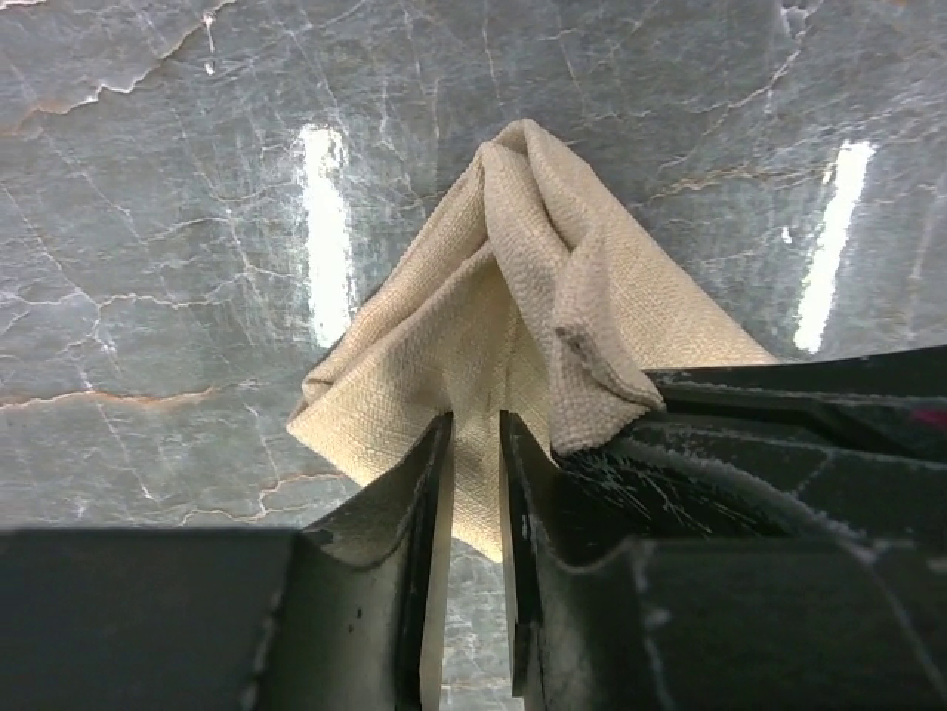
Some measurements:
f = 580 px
**Question:** How far is the cloth at pixel 530,302 from my fingertips? Spell it out.
**Answer:** seven centimetres

